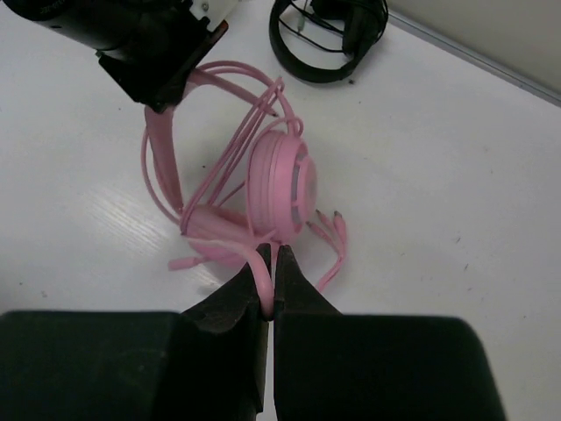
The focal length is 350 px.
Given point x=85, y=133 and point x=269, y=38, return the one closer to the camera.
Point x=85, y=133, by the look of it.
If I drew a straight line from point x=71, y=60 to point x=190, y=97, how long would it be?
I'd say 7.3 inches.
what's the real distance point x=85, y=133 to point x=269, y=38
Best guess: 12.2 inches.
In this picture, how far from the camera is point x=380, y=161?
19.3 inches.
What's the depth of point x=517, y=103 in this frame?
Its depth is about 21.6 inches.
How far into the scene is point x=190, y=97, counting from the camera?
Its depth is about 19.5 inches.
